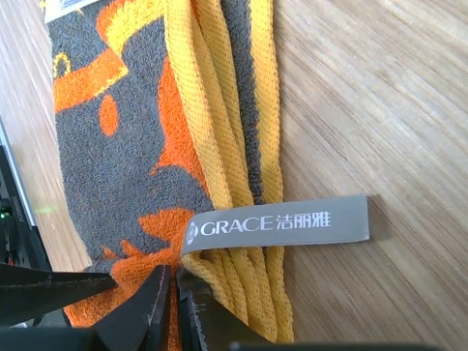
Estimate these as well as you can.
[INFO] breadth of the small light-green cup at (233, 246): No small light-green cup in this image.
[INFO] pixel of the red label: Not in view.
